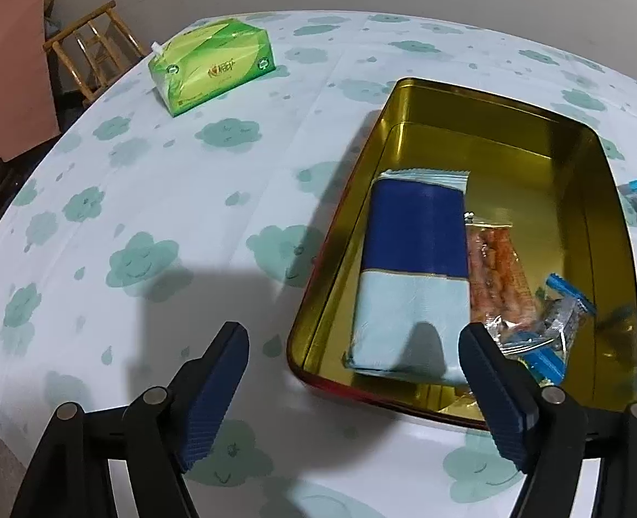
Q1. camera to point (195, 239) distance pls
Roughly is fine.
A1. 236 mm

Q2. please estimate depth for point (69, 274)
Roughly is fine.
A2. 233 mm

Q3. At what distance from the camera does point (230, 505) appear? Roughly is fine.
A3. 142 mm

Q4. what depth is point (191, 488) at
Roughly is fine.
A4. 148 mm

Q5. Tell me: point (235, 91) or point (473, 290), which is nearer the camera?
A5. point (473, 290)

